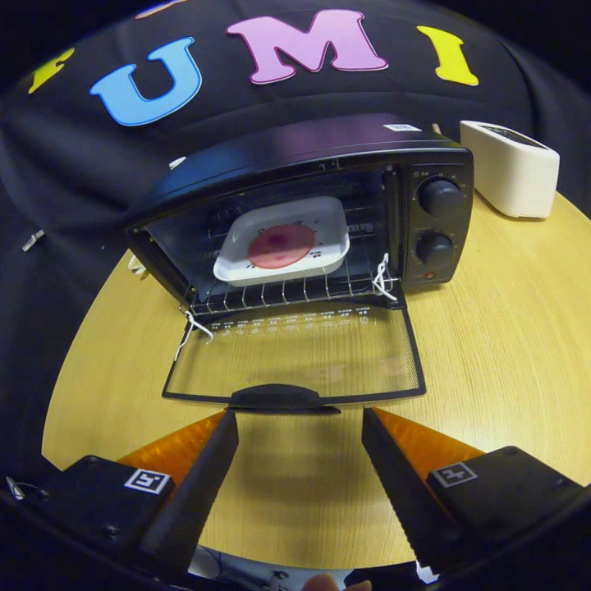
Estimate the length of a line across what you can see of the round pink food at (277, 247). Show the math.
Physical span ~ 8.5 cm
Opposite edges: (248, 259), (315, 232)
Span in the image = sqrt((315 - 248)**2 + (259 - 232)**2) = 72 px
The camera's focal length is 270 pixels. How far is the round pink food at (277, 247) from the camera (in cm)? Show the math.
Depth = focal length * physical span / span in the image = 270 * 8.5 / 72 = 31.9 cm
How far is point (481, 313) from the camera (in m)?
0.256
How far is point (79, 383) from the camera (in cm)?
36.8
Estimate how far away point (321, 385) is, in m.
0.263
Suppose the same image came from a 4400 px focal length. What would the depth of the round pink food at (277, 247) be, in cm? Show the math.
Depth = focal length * physical span / span in the image = 4400 * 8.5 / 72 = 519.4 cm
